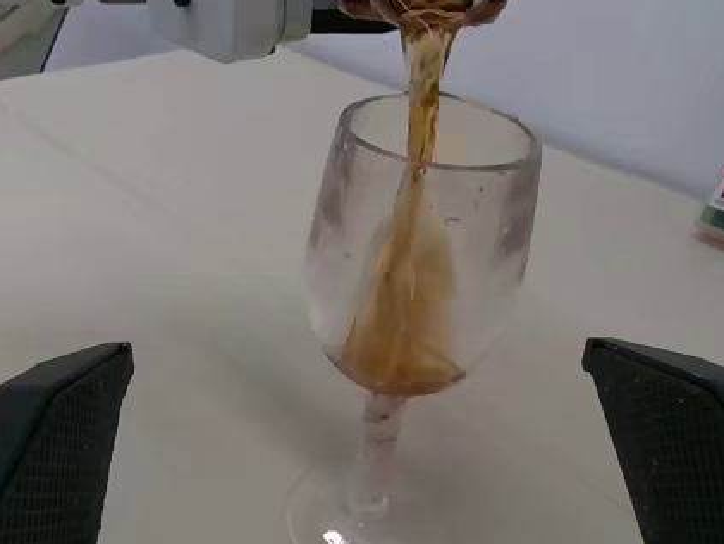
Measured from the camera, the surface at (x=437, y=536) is 27.3 cm away.
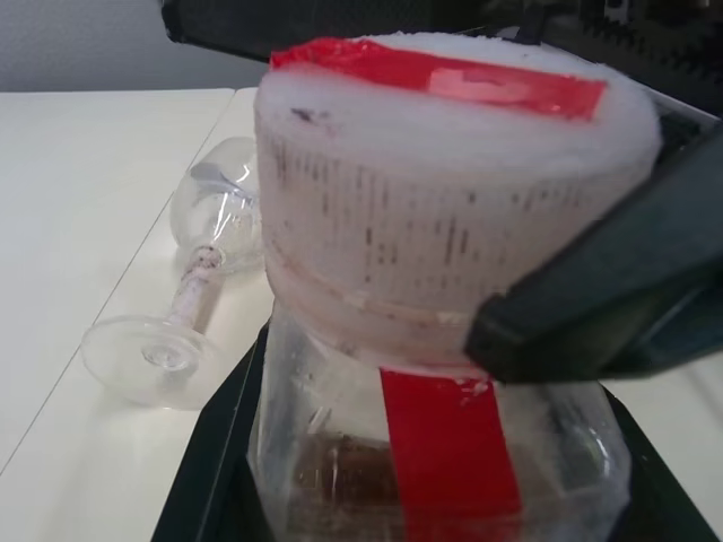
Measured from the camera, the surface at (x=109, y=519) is 19.0 cm away.
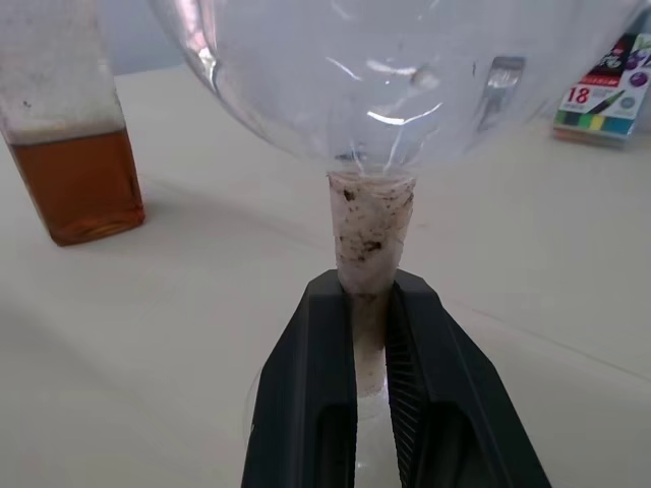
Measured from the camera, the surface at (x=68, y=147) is 20.4 cm away.
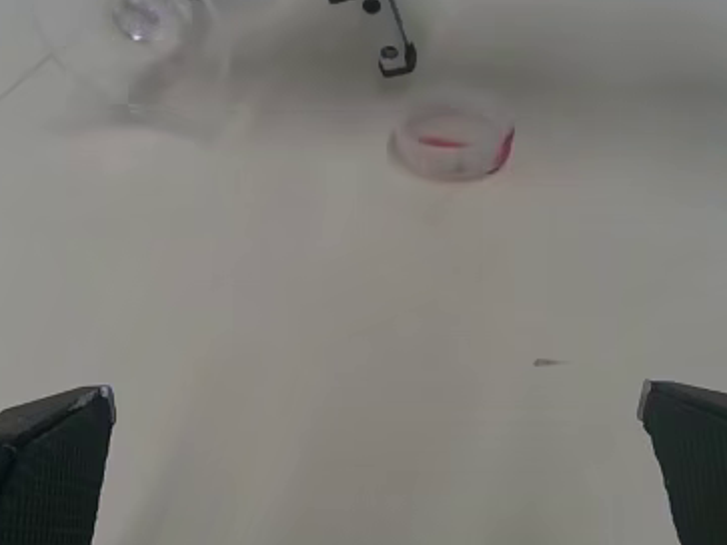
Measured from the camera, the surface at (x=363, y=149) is 27.6 cm away.
